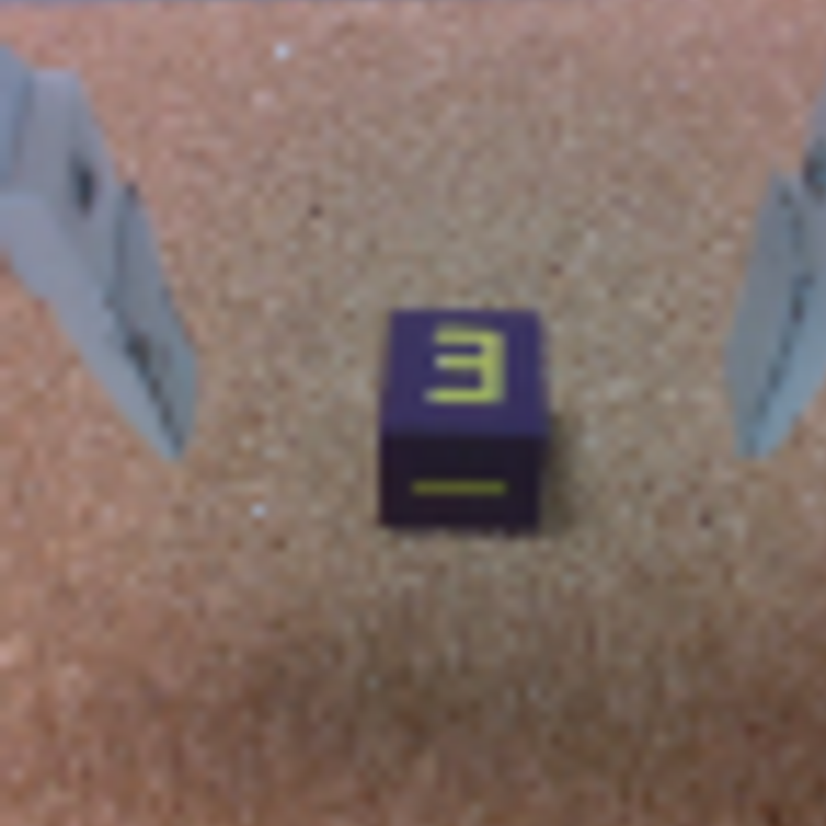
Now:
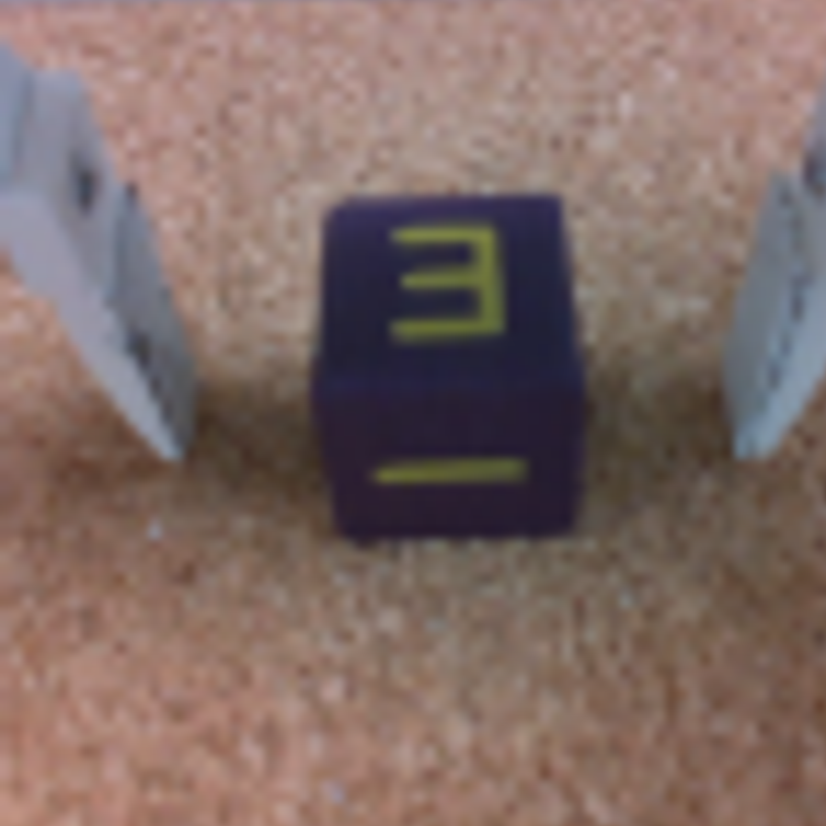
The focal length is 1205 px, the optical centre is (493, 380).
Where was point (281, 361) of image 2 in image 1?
[344, 406]
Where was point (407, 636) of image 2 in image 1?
[424, 590]
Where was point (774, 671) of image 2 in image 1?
[656, 624]
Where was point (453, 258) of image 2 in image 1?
[467, 351]
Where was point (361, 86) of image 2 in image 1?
[404, 207]
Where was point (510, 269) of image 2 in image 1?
[504, 360]
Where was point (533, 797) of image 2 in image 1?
[499, 690]
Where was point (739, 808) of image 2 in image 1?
[625, 703]
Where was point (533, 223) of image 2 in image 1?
[520, 330]
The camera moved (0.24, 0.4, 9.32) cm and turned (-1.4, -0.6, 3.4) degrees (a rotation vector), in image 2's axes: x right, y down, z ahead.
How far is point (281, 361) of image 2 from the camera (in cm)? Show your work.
In image 1: (344, 406)
Lens distortion: small
Corrected for the turn = (344, 406) rotated by (1.4, 0.6, -3.4) degrees = (358, 385)
Parallax in x = 358 - 281 = 77 px
Pixels from centre = 358 - 493 = -135 px
Depth = (focal length * move right - pixels from centre * move ahead) / parallax = (1205 * 0.24 - (-135) * 9.32) / 77 = (289.2 - (-1258.2)) / 77 = 1547.4 / 77 = 20.1 cm
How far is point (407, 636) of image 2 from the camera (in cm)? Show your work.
In image 1: (424, 590)
Lens distortion: small
Corrected for the turn = (424, 590) rotated by (1.4, 0.6, -3.4) degrees = (449, 563)
Parallax in y = 563 - 636 = -73 px
Pixels from centre = 563 - 380 = 183 px
Depth = (focal length * move down - pixels from centre * move ahead) / parallax = (1205 * 0.4 - 183 * 9.32) / (-73) = (482 - 1705.56) / (-73) = -1223.56 / (-73) = 16.8 cm
